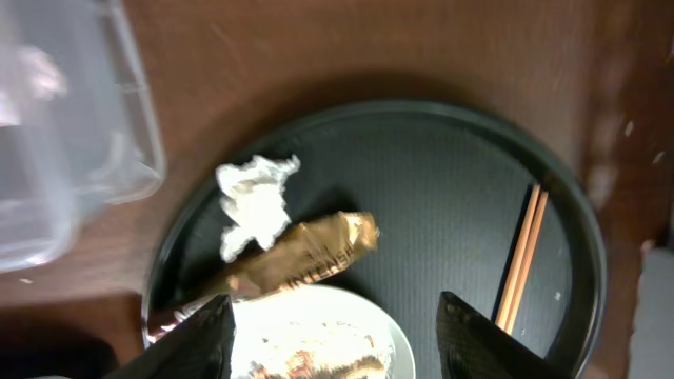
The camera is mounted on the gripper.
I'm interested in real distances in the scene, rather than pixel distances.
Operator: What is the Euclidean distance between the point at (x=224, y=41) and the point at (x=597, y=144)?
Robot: 11.3 in
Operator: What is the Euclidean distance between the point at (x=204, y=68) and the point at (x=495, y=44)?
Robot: 7.9 in
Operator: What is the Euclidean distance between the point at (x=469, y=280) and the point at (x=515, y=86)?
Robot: 6.1 in
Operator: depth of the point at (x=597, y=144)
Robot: 10.4 in
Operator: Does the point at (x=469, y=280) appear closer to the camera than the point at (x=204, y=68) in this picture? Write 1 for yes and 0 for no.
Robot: 0
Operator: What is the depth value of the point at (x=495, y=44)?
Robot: 9.4 in
